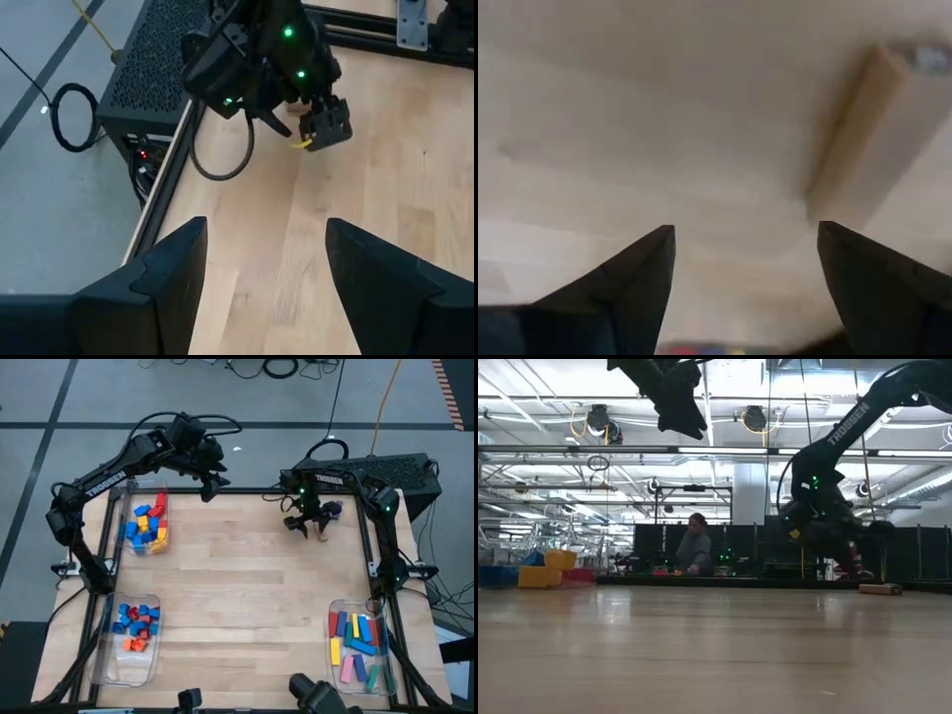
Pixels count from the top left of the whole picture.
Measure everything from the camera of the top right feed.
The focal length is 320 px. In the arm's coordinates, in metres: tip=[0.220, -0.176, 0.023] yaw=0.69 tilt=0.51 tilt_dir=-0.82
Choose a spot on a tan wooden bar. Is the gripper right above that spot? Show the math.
Tan wooden bar: at (883, 128)
Where the gripper would land: (740, 171)
Gap right in the picture ≈ 0.040 m
Gap up in the picture ≈ 0.032 m
Picture right, in the arm's axes = (cos(yaw), sin(yaw)) = (cos(0.69), sin(0.69)) = (0.771, 0.637)
Picture up, in the arm's axes = (-sin(yaw), cos(yaw)) = (-0.637, 0.771)
Move = gap right · picture right + gap up · picture up = 0.040 · (0.771, 0.637) + 0.032 · (-0.637, 0.771) = (0.010, 0.050) m
New position = tip + move = (0.220, -0.176) + (0.010, 0.050) = (0.230, -0.126) m
Length of the move = √(0.010² + 0.050²) = 0.051 m
Lined up (within 0.02 m)? 0.051 ≥ 0.02, so no
